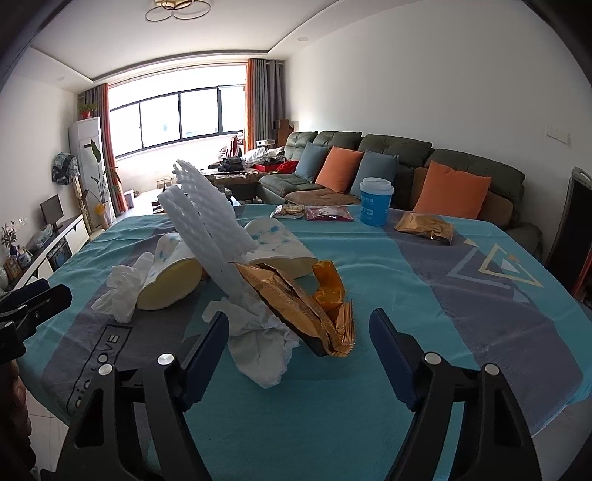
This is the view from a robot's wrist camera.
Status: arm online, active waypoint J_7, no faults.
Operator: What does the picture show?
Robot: A gripper faces a cloth-covered table strewn with wrappers, crumpled tissues and paper cups, in a living room with a sofa and a wide window.
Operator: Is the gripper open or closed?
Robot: Open
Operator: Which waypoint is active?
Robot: J_7
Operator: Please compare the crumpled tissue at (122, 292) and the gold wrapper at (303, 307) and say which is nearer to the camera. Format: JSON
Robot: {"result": "gold wrapper"}
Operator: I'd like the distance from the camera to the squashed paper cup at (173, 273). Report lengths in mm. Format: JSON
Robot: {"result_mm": 191}
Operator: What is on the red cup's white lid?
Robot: The upright cup with the white lid is blue, not red.
